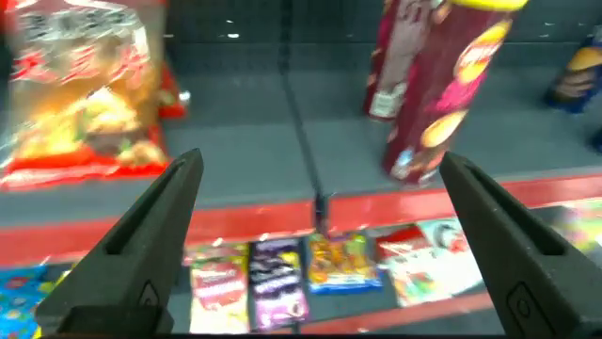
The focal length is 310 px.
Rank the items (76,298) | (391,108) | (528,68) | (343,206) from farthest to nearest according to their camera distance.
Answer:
(528,68), (391,108), (343,206), (76,298)

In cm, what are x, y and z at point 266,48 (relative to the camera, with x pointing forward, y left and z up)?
(51.5, 5.8, 21.1)

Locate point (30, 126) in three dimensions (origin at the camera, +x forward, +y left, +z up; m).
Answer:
(0.320, 0.283, 0.051)

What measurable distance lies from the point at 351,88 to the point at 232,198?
296 millimetres

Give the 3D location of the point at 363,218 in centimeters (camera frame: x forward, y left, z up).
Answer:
(35.9, -7.2, -5.1)

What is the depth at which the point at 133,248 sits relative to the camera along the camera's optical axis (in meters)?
0.08

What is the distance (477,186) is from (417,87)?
0.736 ft

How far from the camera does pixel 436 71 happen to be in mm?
281

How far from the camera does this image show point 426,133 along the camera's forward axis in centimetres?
31.8

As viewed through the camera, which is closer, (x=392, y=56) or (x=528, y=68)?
(x=392, y=56)

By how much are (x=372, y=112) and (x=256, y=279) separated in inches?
17.35

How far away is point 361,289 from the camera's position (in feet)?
2.24

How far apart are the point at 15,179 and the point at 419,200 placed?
0.44m

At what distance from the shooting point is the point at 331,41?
1.730 ft

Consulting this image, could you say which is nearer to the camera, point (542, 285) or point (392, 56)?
point (542, 285)

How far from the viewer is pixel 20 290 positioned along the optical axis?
0.62 metres

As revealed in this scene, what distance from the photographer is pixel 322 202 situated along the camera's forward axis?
1.154ft

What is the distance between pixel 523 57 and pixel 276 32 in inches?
19.90

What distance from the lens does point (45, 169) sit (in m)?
0.33

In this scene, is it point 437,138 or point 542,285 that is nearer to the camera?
point 542,285

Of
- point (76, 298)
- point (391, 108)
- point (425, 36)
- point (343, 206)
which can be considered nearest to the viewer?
point (76, 298)

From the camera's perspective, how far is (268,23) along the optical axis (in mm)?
491

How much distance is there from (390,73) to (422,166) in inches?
5.66
